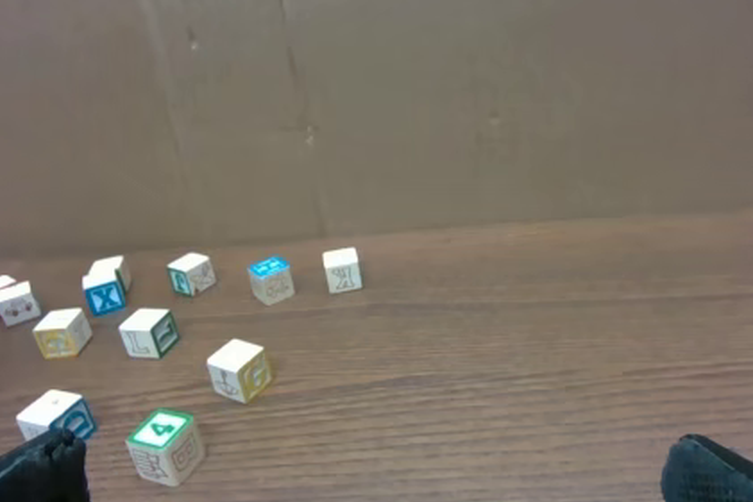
Question: When packing items in order from the camera's right side to its left side, would the gripper be packed after the white block @ (240, 368)?
Answer: no

Question: Which direction, left or right, do you sweep the white teal-sided wooden cube @ (165, 442) to get it farther from the gripper, as the camera sees it?
Answer: left

